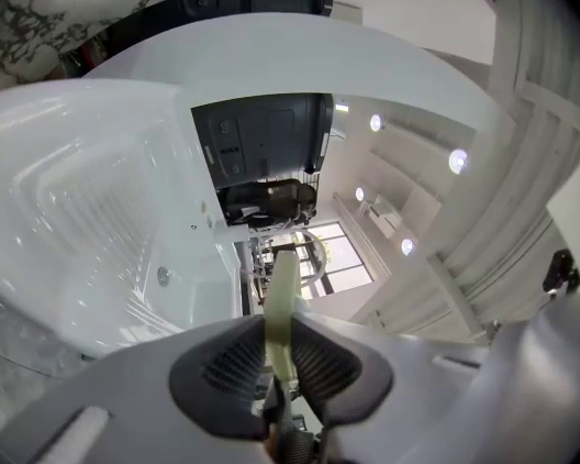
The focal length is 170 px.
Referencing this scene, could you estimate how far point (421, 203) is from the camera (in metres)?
4.350

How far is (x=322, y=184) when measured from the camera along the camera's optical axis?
6505 mm

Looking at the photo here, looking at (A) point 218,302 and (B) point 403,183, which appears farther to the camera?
(B) point 403,183

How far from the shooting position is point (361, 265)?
19.271ft

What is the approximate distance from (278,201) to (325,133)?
0.760 meters

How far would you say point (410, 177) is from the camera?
4.535 m

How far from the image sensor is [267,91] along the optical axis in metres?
0.342

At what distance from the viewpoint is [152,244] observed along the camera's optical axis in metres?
0.350

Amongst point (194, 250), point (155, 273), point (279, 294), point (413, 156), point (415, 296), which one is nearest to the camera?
point (279, 294)

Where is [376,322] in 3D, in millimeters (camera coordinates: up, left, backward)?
(-1891, -1860, -3076)

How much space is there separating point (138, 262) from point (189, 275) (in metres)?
0.226

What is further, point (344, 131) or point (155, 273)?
point (344, 131)

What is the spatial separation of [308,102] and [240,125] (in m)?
0.315

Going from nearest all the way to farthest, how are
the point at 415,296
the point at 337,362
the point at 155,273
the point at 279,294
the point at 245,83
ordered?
the point at 337,362 < the point at 279,294 < the point at 245,83 < the point at 155,273 < the point at 415,296

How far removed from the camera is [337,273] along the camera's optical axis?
5.709m

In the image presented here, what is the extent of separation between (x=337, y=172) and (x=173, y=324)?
6.700m

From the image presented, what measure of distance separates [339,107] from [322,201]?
378.2 centimetres

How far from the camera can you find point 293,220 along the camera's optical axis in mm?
1568

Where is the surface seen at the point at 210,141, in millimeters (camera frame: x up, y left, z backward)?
(411, 347, -635)

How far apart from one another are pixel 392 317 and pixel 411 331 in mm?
455

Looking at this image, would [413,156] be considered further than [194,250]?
Yes

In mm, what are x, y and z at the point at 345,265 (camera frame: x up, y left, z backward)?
(-1211, -2036, -5888)

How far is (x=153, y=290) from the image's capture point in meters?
0.339
